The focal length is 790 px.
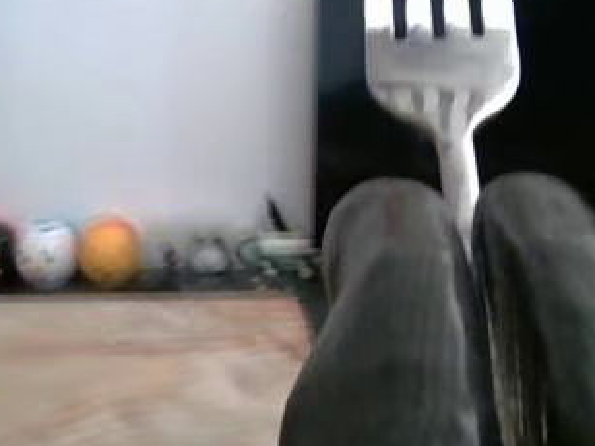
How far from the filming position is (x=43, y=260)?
1.423 m

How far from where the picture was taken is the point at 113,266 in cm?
143.8

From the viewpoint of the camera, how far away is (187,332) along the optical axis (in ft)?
2.307

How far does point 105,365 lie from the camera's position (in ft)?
2.051

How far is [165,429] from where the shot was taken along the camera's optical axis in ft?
1.680

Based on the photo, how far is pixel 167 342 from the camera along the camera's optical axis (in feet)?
2.214

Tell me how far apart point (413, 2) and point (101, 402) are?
495 millimetres

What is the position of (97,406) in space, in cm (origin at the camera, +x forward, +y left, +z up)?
(54.7, 13.8, -12.8)

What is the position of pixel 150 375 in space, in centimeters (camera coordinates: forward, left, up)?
(60.1, 11.2, -11.7)

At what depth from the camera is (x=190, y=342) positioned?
674 millimetres

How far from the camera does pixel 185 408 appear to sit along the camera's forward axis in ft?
1.776

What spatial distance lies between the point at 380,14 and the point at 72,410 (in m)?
0.487

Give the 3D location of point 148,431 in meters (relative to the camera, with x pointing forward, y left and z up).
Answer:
(0.510, 0.096, -0.136)

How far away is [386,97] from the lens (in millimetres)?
116
